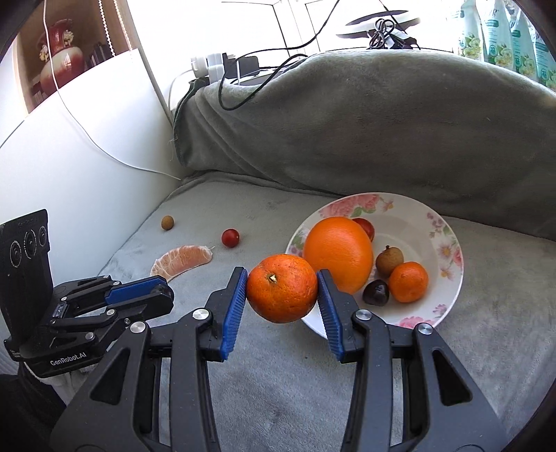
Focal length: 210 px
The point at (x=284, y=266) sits 109 mm from the camera.
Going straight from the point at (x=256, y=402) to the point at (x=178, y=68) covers 637 mm.
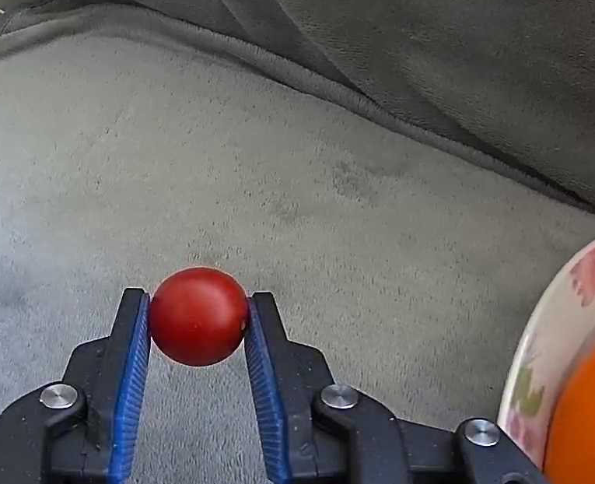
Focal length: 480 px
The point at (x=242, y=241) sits 191 mm from the camera.
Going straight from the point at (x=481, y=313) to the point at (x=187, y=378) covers 110 mm.
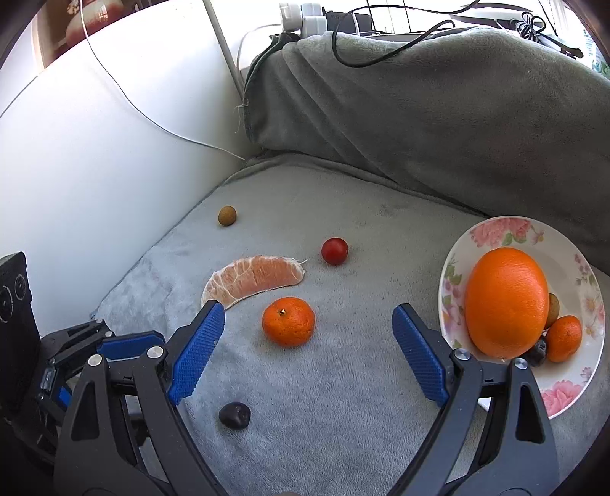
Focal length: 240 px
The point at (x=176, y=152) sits 330 mm from the camera.
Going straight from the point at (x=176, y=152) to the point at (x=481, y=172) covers 427 mm.
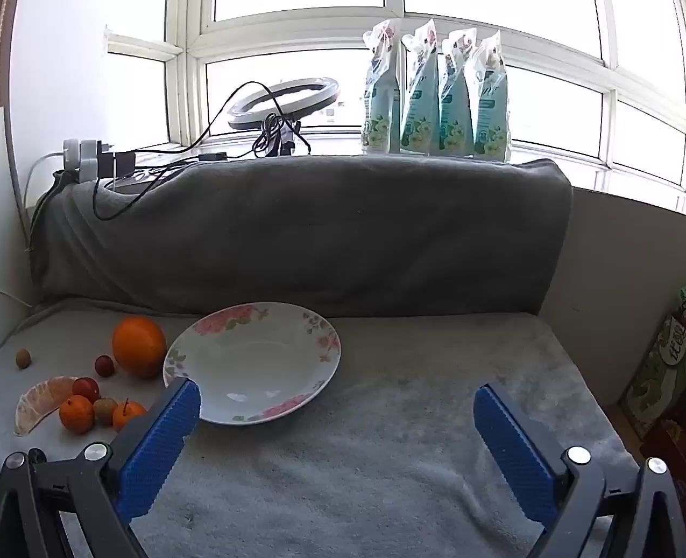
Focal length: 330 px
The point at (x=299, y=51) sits 926 mm from the camera.
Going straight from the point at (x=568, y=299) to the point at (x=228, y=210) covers 484 mm.
